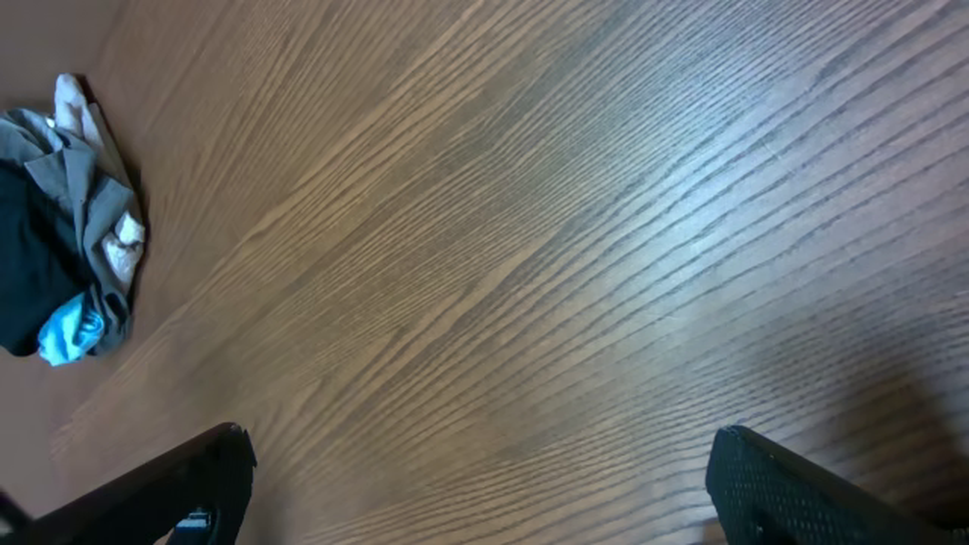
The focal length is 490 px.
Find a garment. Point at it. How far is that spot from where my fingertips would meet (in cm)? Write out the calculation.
Where the fingertips would meet: pixel (478, 450), depth ≈ 9.5 cm
Garment: pixel (71, 332), depth ≈ 57.8 cm
Ahead = object depth - fingertip depth = 57.8 - 9.5 = 48.3 cm
Right of the fingertips ≈ -48.5 cm
Down from the fingertips ≈ 3.9 cm
Distance = √(ahead² + right² + down²) = √(48.3² + (-48.5)² + 3.9²) = 68.6 cm
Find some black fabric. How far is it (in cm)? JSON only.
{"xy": [41, 273], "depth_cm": 53.7}
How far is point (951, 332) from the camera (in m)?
0.211
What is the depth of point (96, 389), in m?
0.714
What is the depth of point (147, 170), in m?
0.590
